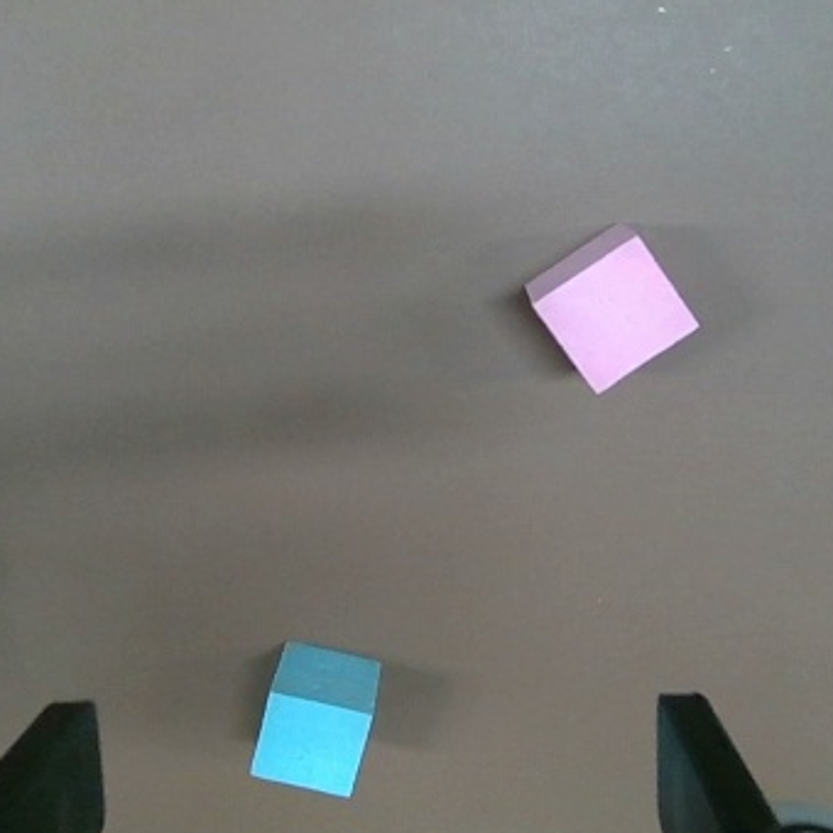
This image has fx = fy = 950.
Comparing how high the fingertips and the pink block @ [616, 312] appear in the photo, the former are lower.
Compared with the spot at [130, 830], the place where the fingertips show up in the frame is higher.
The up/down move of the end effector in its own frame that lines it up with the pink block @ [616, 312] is 1.9 inches up.
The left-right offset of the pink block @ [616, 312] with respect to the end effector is 4.0 inches right.
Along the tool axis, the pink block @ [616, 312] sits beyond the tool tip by 12.8 inches.
